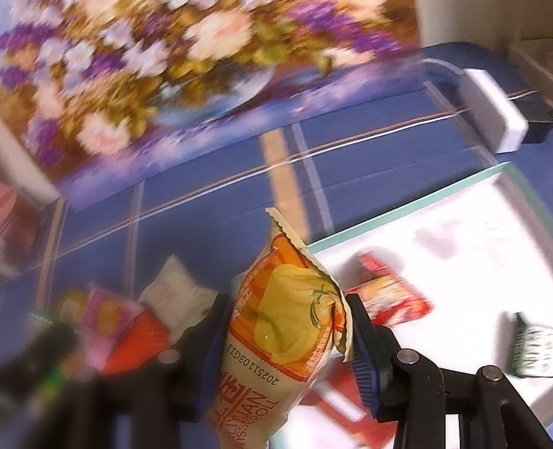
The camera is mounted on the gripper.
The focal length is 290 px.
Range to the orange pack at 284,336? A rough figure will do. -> I'd say 9 centimetres.
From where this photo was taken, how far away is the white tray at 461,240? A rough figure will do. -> Its depth is about 23 centimetres.
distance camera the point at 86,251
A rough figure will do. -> The point at 86,251 sits about 37 centimetres away.
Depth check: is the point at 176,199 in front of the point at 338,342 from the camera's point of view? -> No.
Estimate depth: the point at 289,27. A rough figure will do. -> The camera is 27 centimetres from the point at 289,27.
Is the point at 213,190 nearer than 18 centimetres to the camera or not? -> No.
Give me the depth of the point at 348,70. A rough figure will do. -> The depth is 32 centimetres.
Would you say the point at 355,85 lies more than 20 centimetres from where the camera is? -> Yes.
